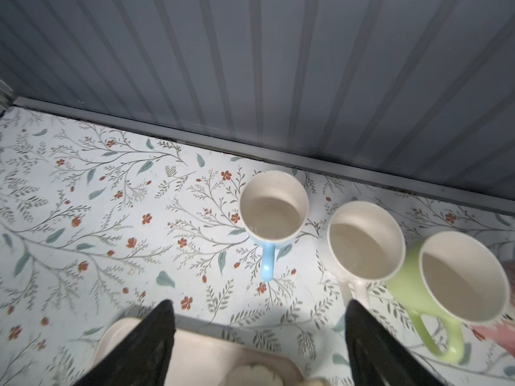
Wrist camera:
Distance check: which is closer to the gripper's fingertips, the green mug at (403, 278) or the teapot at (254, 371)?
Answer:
the teapot
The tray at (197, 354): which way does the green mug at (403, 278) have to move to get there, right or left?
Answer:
left
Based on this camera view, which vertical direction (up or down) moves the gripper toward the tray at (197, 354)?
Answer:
down
